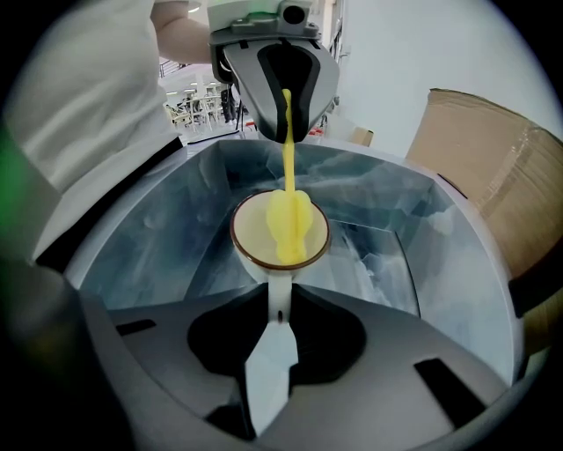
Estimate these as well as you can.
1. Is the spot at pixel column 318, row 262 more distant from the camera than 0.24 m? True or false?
false
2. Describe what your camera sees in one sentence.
Above a grey-blue container, a gripper at the top holds a yellow brush-like tool by its handle, with its head in a white cup with a brown rim, while a cardboard box stands to the right.
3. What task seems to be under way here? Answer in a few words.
Cleaning a cup with a brush
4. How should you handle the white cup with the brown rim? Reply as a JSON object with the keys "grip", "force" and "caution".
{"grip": "hold it securely by its outer wall or rim", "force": "gentle but firm", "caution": "it may be breakable, so avoid squeezing hard or knocking it against the container"}
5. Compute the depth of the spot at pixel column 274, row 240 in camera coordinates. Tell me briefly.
About 0.111 m.
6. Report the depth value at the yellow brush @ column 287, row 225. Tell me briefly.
Estimated at 0.107 m.
